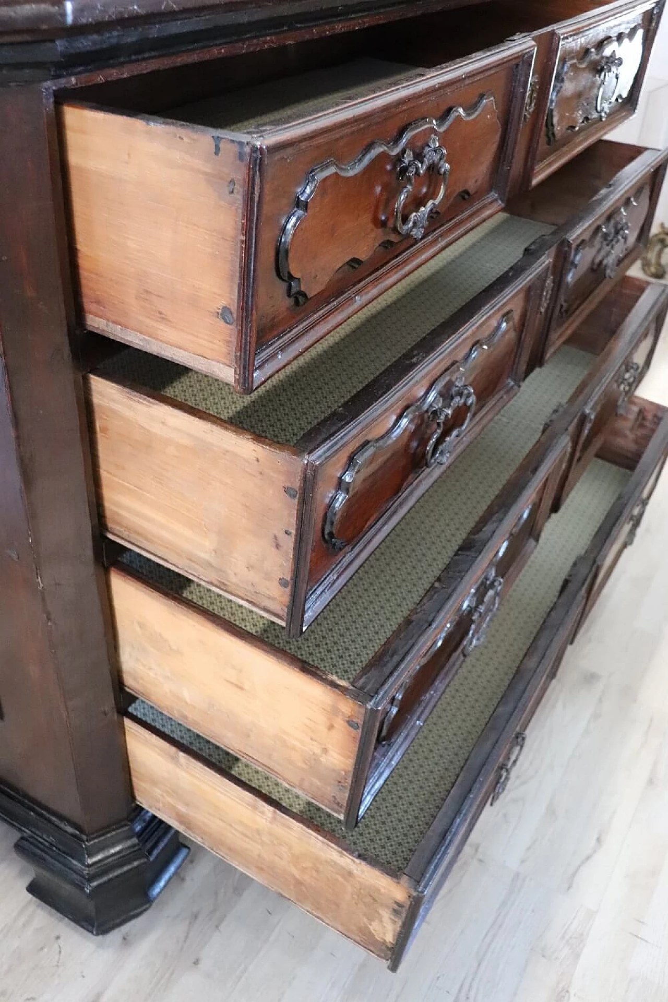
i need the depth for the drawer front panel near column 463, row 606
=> 136 cm
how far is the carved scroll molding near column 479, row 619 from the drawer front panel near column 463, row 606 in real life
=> 10 cm
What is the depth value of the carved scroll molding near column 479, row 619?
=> 145 cm
